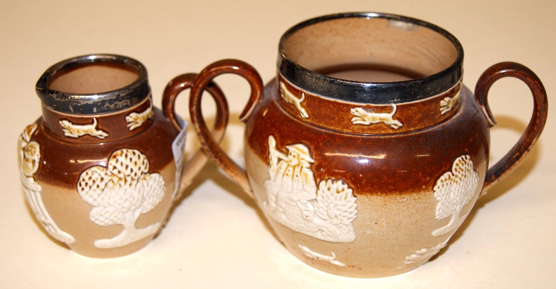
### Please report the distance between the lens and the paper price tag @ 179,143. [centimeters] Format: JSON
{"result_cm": 48.6}

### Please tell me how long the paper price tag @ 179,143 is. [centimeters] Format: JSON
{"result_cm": 2.3}

